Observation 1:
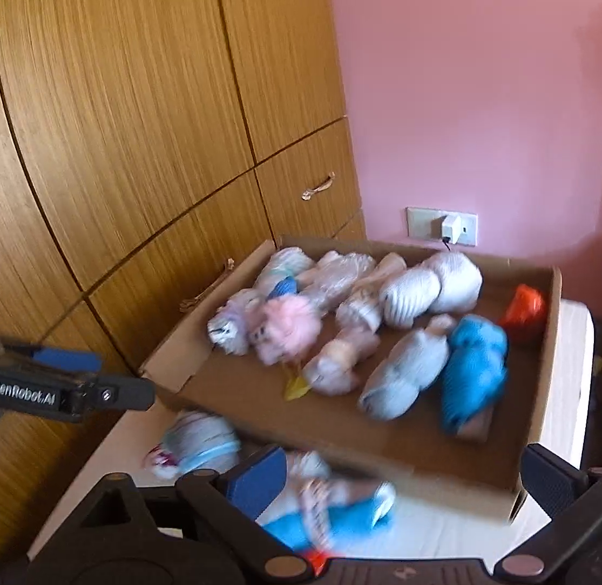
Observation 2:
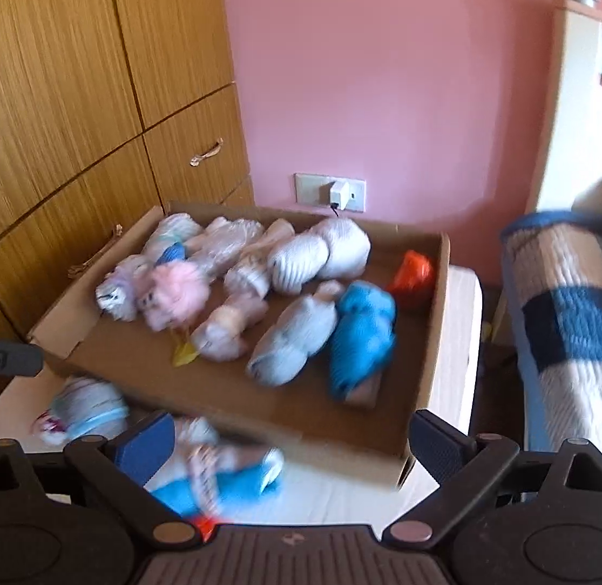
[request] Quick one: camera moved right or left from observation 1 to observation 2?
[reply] right
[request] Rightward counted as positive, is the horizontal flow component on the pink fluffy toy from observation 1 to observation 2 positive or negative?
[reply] negative
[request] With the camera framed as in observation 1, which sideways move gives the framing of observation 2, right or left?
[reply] right
